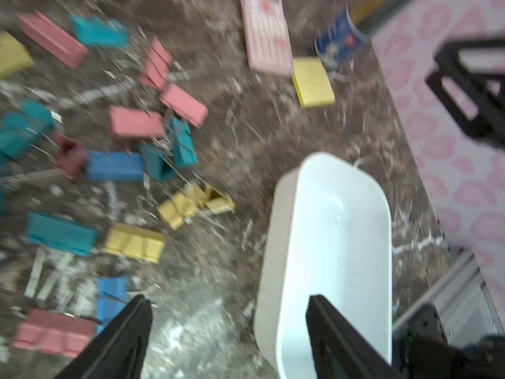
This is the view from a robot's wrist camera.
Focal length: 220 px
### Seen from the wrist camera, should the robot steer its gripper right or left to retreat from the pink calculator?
left

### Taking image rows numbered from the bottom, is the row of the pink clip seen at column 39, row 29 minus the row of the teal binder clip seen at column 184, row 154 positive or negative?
positive

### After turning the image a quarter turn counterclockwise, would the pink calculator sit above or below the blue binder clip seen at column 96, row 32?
above

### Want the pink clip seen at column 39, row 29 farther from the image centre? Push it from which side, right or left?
right

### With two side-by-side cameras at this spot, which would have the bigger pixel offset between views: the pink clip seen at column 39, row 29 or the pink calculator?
the pink clip

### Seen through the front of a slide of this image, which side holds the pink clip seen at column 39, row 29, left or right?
left

